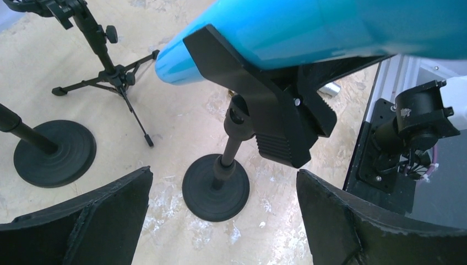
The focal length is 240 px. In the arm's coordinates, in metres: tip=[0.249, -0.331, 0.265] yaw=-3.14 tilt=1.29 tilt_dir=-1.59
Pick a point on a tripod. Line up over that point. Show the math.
Tripod: pixel (117, 74)
Where the gripper would land: (213, 217)
Error right in the picture ≈ -0.162 m
Error up in the picture ≈ 0.200 m
Picture right, in the arm's axes = (cos(yaw), sin(yaw)) = (cos(-3.14), sin(-3.14)) = (-1.000, -0.002)
Picture up, in the arm's axes = (-sin(yaw), cos(yaw)) = (0.002, -1.000)
Move = error right × picture right + error up × picture up = -0.162 × (-1.000, -0.002) + 0.200 × (0.002, -1.000) = (0.162, -0.200) m
Target = tip + move = (0.249, -0.331) + (0.162, -0.200) = (0.411, -0.531) m
Distance to move = √(0.162² + (-0.200)²) = 0.257 m
Lined up before moving (within 0.02 m)? 0.257 ≥ 0.02, so no
